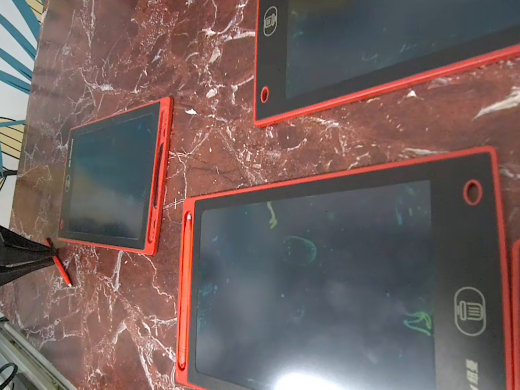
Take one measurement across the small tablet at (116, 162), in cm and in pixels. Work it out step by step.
Real size ~ 14.1 cm
Edge pixels: (107, 246), (123, 112)
Apparent size = sqrt((123 - 107)**2 + (246 - 112)**2) = 135 px
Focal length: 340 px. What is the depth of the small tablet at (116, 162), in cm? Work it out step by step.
Distance from the camera = focal length * real size / apparent size = 340 * 14.1 / 135 = 35.5 cm
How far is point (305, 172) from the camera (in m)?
0.225
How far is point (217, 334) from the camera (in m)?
0.256
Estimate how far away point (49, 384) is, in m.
0.429
